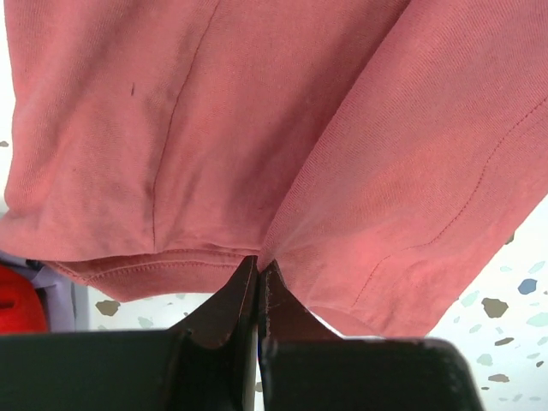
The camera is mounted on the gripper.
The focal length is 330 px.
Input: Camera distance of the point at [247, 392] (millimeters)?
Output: 73 millimeters
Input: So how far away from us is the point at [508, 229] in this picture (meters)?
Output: 0.184 meters
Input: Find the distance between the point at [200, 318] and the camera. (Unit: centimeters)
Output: 8.1 centimeters
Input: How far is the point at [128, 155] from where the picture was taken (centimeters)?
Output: 14.8 centimeters
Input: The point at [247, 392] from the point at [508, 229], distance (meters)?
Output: 0.177 meters
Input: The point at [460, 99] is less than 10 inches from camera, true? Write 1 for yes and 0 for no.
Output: 1
